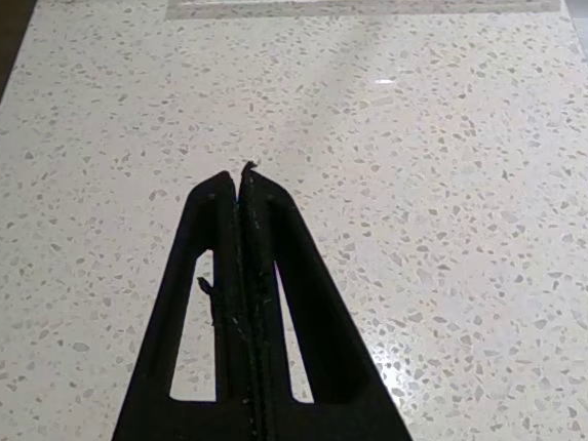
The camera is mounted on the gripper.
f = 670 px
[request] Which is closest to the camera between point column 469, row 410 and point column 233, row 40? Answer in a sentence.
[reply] Pretty sure it's point column 469, row 410.
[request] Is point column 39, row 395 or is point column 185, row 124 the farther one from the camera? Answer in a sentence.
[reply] Point column 185, row 124 is the more distant one.
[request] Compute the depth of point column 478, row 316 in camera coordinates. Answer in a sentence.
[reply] It's 0.288 m away.
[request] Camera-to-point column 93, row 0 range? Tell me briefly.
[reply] Somewhere near 0.410 m.
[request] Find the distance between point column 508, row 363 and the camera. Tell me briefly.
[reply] Roughly 0.277 m.
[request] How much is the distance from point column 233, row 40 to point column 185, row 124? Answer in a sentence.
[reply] My estimate is 0.069 m.
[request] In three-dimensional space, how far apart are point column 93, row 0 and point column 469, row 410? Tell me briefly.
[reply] 0.322 m or so.
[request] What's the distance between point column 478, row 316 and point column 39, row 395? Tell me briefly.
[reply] Around 0.185 m, point to point.
